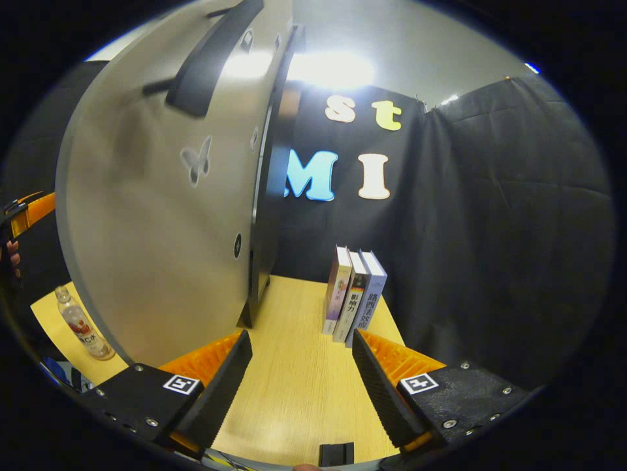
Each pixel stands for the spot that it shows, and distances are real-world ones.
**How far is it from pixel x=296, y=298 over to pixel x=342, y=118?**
1.077 m

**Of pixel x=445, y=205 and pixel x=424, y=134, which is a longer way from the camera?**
Pixel x=424, y=134

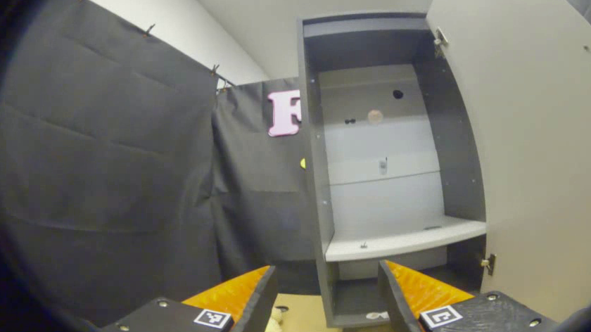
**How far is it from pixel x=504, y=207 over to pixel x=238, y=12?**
2.763 m

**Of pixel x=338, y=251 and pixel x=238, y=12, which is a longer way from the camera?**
Pixel x=238, y=12

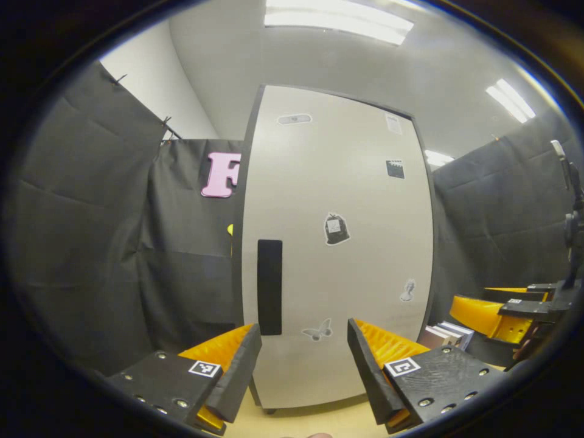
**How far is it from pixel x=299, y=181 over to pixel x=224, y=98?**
2.550 m

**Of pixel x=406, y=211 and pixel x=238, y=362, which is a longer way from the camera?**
Pixel x=406, y=211

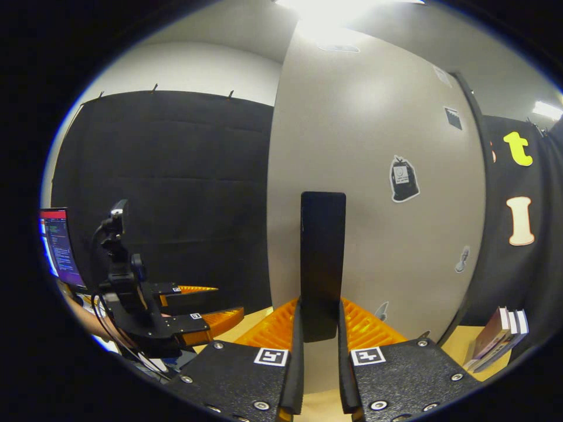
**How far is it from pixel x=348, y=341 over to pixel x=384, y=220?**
0.135 m

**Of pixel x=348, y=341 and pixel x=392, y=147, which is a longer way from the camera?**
Pixel x=392, y=147

